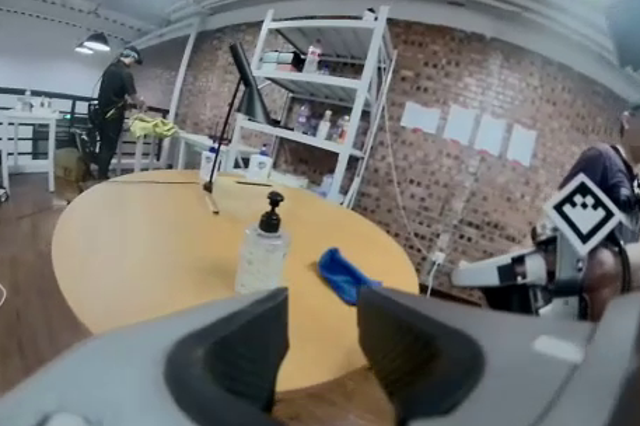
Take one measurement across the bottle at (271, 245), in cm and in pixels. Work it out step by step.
Real span ≈ 6.1 cm
Opposite edges: (244, 240), (287, 248)
Span in the image = √((287 - 244)² + (248 - 240)²) = 44 px
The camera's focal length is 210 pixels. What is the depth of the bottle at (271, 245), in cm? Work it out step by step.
Depth = focal length · real span / span in the image = 210 · 6.1 / 44 = 29.1 cm
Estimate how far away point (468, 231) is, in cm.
144.1
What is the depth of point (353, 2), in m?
1.695
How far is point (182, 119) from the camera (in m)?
2.822
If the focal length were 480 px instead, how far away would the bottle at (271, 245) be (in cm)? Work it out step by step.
Depth = focal length · real span / span in the image = 480 · 6.1 / 44 = 66.5 cm
